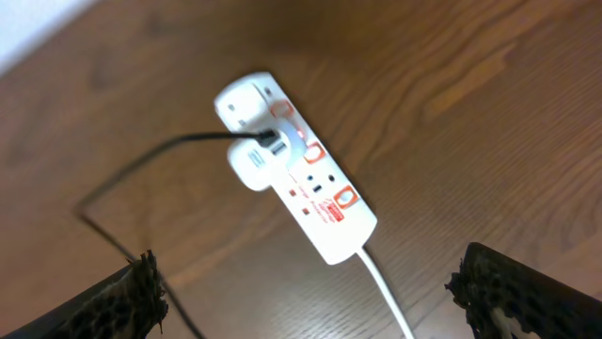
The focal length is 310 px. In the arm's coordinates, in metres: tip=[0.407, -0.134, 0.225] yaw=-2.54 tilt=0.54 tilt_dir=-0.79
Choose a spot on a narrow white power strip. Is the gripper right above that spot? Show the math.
Narrow white power strip: at (289, 164)
Where the gripper would land: (322, 225)
Gap right in the image ≈ -0.029 m
Gap up in the image ≈ 0.057 m
Image right, in the arm's axes = (cos(yaw), sin(yaw)) = (cos(-2.54), sin(-2.54)) = (-0.824, -0.566)
Image up, in the arm's axes = (-sin(yaw), cos(yaw)) = (0.566, -0.824)
Move = gap right × image right + gap up × image up = -0.029 × (-0.824, -0.566) + 0.057 × (0.566, -0.824) = (0.056, -0.031) m
Target = tip + move = (0.407, -0.134) + (0.056, -0.031) = (0.463, -0.165) m
Distance to move = √(0.056² + (-0.031)²) = 0.064 m
Lined up (within 0.02 m)? 0.064 ≥ 0.02, so no
